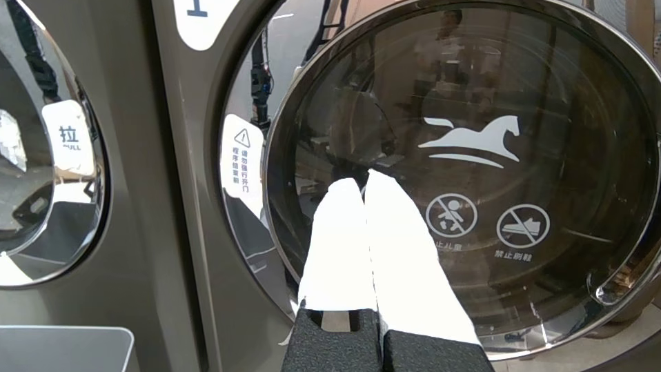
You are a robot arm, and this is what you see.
The spot at pixel column 570, row 127 sits forty-two centimetres from the camera.
Of the spot at pixel column 131, row 155 and the spot at pixel column 217, row 130, the one sitting further away is the spot at pixel column 131, row 155.
By my estimate, the spot at pixel column 328, row 21 is forty-two centimetres from the camera.
Of the spot at pixel column 58, row 347 and the spot at pixel column 123, row 117, the one sitting further away is the spot at pixel column 58, row 347.
In the real scene, the spot at pixel column 570, row 127 and the spot at pixel column 131, row 155 are separated by fifty-one centimetres, point to point.
